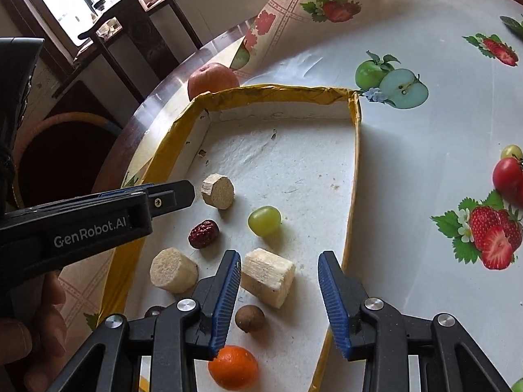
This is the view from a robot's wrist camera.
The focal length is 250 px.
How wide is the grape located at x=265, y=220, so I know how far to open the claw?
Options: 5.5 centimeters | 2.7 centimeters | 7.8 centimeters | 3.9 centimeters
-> 2.7 centimeters
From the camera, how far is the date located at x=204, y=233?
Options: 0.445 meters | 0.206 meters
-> 0.206 meters
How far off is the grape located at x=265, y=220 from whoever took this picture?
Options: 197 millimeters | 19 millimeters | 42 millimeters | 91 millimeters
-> 197 millimeters
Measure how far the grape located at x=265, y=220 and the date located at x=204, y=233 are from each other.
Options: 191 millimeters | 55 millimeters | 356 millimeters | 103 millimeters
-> 55 millimeters
